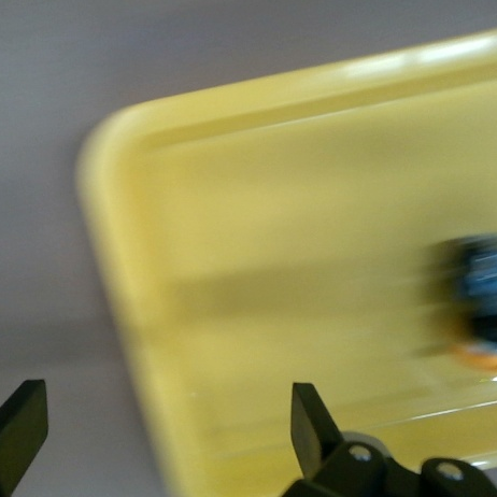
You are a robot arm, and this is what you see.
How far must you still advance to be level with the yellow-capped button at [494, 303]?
6.8 cm.
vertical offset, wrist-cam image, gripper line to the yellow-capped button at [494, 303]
Up 1.6 cm.
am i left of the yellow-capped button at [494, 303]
Yep.
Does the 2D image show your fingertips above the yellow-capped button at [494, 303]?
Nope.
